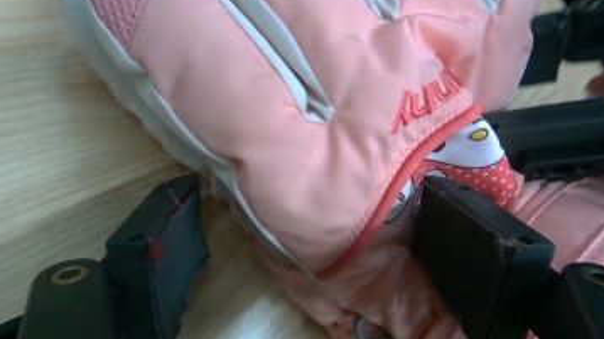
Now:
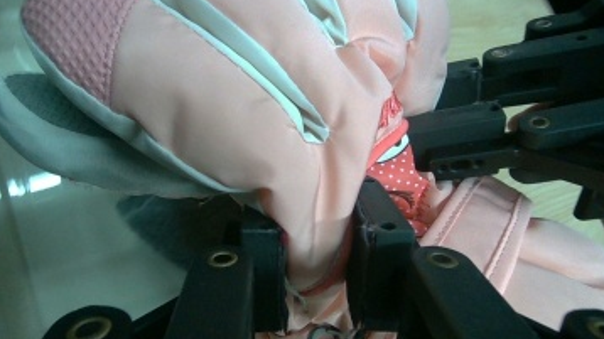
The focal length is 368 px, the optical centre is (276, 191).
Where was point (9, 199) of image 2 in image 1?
out of view
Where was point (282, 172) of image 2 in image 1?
moved
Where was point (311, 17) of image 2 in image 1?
moved
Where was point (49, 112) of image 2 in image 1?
moved
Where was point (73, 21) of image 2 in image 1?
out of view
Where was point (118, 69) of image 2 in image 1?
moved
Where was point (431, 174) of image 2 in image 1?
moved
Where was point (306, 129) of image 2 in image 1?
moved
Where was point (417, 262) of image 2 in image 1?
on the gripper
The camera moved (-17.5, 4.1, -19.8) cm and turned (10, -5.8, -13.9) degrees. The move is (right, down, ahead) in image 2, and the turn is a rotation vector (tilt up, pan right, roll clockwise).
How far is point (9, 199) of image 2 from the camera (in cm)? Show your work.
Match in image 1: out of view, so can't triangulate
Estimated depth ~ 15.1 cm
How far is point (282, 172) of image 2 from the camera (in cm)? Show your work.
Match in image 1: it moved, so can't triangulate
Estimated depth ~ 7.4 cm
